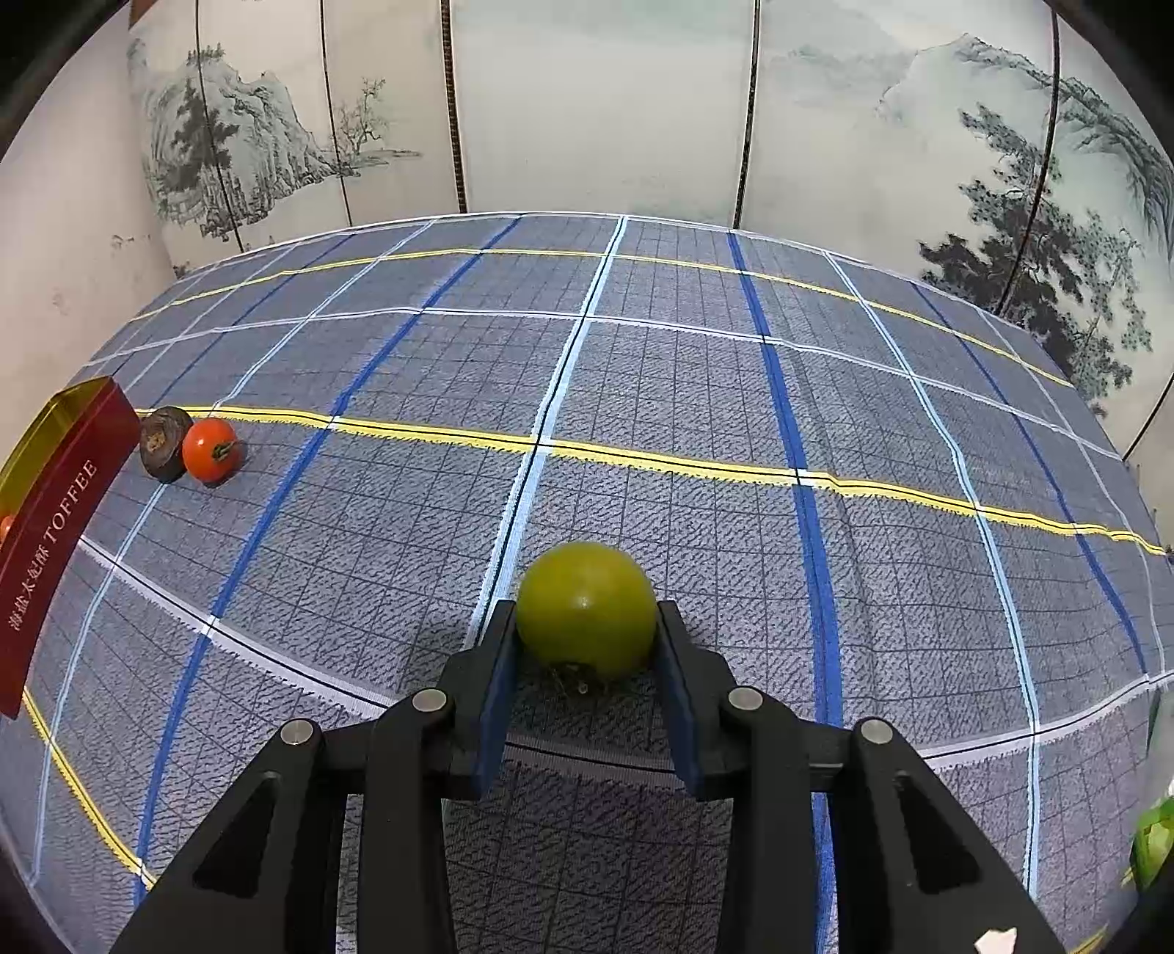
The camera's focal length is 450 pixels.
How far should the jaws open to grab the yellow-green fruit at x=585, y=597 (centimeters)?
3.4 cm
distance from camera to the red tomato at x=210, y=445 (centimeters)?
15.3 cm
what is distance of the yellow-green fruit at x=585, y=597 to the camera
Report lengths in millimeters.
99 mm
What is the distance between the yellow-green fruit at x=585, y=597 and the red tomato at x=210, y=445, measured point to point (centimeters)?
18.4 cm
